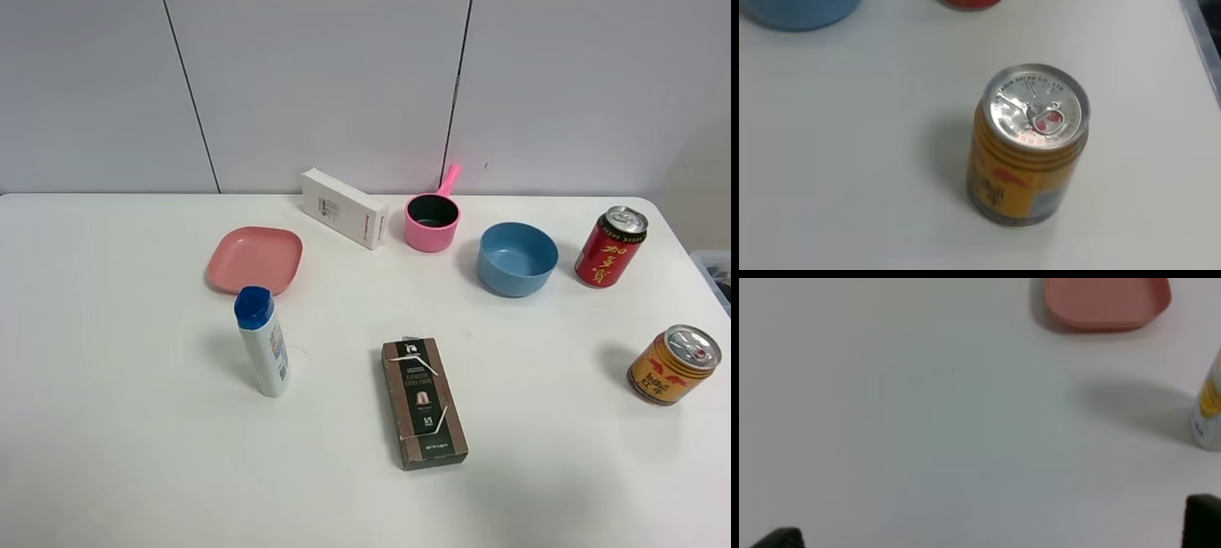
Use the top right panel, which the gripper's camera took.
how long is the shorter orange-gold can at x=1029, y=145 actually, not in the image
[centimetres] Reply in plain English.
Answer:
It's 10.2 centimeters long.
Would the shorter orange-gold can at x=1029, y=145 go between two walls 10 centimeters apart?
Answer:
Yes
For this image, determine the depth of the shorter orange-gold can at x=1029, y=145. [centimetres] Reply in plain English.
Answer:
33.3 centimeters from the camera.
